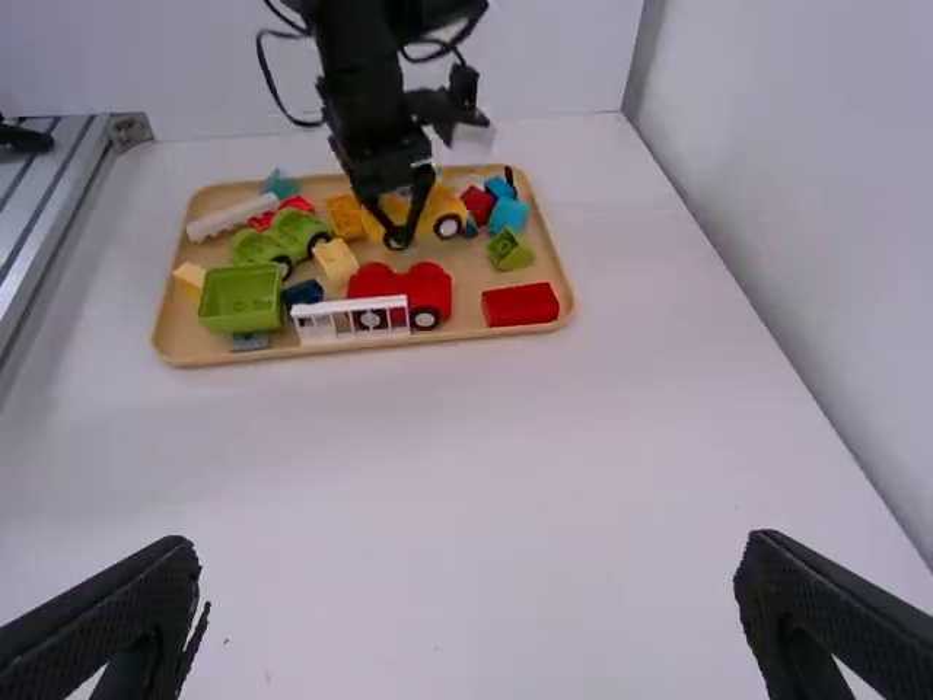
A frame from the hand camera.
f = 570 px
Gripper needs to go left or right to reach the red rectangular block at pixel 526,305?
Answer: The side of the gripper that the red rectangular block at pixel 526,305 is on is the right.
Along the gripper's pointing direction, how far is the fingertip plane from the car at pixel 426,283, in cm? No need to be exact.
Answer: Moving straight along its axis, the tool tip reaches the level of the car at pixel 426,283 after 42 centimeters.
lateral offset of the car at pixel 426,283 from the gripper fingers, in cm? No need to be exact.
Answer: Measured left/right from the fingertips, the car at pixel 426,283 sits 4 centimeters left.
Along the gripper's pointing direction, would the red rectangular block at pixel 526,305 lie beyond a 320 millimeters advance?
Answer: Yes.
